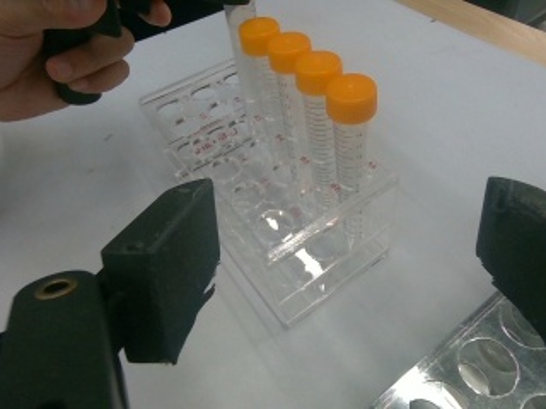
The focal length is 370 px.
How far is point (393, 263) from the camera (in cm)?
23.4
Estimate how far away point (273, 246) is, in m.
0.162
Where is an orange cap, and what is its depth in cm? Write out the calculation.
Location: (350, 92)
Opposite edges: (326, 98), (376, 98)
Span in pixels = 376 - 326 = 50 px
True span ~ 1.9 cm
Depth = focal length * true span / span in pixels = 370 * 1.9 / 50 = 14.1 cm
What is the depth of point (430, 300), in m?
0.217
